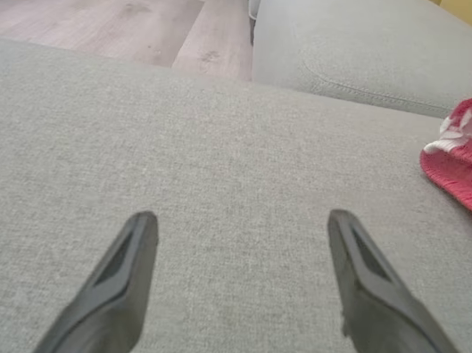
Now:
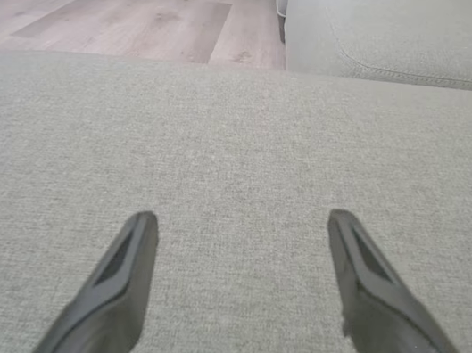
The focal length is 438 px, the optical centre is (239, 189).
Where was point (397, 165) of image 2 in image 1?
[332, 190]
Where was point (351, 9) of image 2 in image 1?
[317, 20]
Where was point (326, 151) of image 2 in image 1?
[262, 170]
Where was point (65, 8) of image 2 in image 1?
out of view
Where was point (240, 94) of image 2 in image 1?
[185, 103]
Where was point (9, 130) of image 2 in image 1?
out of view
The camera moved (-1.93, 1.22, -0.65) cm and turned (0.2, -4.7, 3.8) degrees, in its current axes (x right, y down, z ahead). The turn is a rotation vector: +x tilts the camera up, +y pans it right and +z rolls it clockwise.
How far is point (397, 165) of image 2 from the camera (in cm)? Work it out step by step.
In image 1: (332, 190)
Lens distortion: small
With the camera's turn undone = (332, 190) rotated by (-0.2, 4.7, -3.8) degrees = (370, 184)
Parallax in x = 370 - 397 = -27 px
Pixels from centre = 370 - 239 = 131 px
Depth = (focal length * move right - pixels from centre * move ahead) / parallax = (438 * (-1.93) - 131 * (-0.65)) / (-27) = (-845.34 - (-85.15)) / (-27) = -760.19 / (-27) = 28.2 cm
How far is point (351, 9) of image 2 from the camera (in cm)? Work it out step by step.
In image 1: (317, 20)
Lens distortion: small
With the camera's turn undone = (317, 20) rotated by (-0.2, 4.7, -3.8) degrees = (343, 13)
Parallax in x = 343 - 351 = -8 px, too small to triangulate
Depth by eye ~ 80.5 cm
